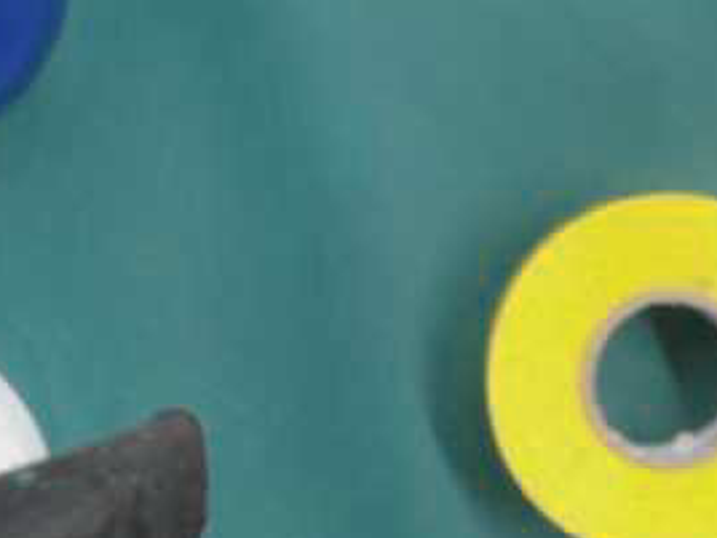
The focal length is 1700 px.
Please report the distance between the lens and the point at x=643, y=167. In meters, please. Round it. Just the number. 0.36
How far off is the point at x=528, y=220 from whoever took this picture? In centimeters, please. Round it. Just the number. 36
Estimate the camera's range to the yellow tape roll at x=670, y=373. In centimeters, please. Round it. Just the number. 36
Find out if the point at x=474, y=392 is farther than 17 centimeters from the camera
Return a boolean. True
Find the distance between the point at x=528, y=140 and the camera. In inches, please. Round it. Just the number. 14
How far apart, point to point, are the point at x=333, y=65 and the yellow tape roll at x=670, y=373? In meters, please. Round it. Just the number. 0.10
